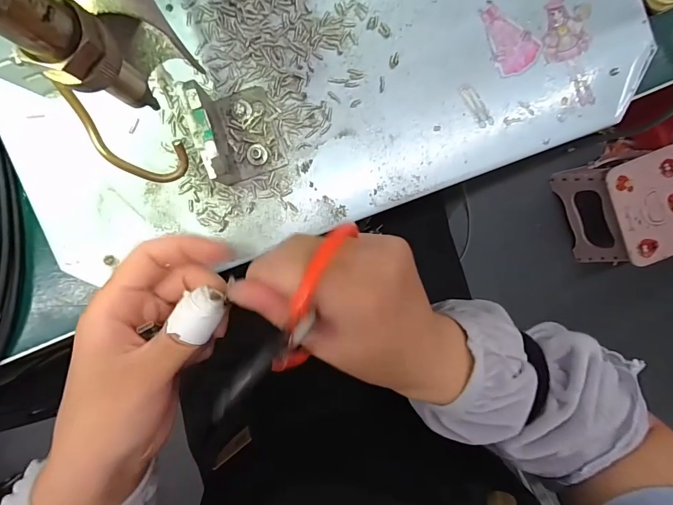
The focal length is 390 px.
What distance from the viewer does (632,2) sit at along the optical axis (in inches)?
9.50

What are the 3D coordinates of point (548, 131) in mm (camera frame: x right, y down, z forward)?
(134, -77, 245)

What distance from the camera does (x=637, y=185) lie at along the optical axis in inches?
31.70

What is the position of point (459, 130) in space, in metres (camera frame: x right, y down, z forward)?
(0.077, -0.077, 0.244)

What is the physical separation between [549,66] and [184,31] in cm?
22.4

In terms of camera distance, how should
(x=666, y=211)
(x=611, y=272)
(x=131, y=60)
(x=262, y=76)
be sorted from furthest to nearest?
(x=611, y=272), (x=666, y=211), (x=262, y=76), (x=131, y=60)

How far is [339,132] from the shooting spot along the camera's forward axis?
241 millimetres

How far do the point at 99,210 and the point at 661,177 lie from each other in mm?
989

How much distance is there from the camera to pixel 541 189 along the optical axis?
1043 mm

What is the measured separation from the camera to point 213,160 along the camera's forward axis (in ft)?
0.646

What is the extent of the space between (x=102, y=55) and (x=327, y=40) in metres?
0.165

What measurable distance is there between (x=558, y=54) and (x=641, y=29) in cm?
5.3

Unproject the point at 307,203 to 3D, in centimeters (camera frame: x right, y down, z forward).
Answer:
(-1.8, -3.1, 24.4)

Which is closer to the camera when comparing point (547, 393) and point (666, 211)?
point (547, 393)

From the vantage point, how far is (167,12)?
0.232m

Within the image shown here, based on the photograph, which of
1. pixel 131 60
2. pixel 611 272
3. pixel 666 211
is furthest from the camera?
pixel 611 272

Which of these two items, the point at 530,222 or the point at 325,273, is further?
the point at 530,222

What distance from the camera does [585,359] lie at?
23.5 cm

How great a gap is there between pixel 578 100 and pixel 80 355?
1.021 feet

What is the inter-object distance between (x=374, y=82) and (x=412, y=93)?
2.5cm

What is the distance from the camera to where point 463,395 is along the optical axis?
0.217m

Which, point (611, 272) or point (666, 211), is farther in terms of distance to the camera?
point (611, 272)

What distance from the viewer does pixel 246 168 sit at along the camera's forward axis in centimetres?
23.8
